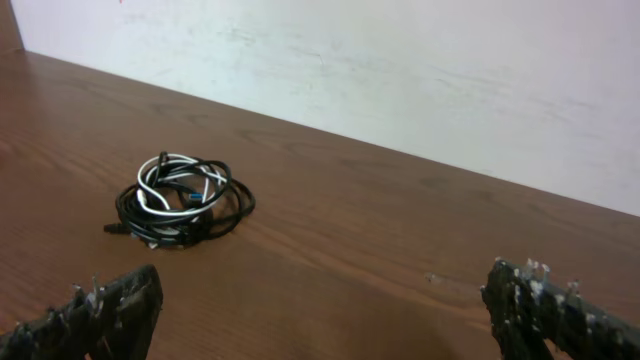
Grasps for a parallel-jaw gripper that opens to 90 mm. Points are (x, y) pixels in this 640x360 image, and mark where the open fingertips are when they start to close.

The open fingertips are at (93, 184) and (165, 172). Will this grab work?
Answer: No

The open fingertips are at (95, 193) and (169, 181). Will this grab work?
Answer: No

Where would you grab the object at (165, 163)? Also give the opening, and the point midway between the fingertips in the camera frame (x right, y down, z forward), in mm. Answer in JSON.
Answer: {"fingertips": [[179, 204], [240, 197]], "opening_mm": 70, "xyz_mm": [-125, 27, 383]}

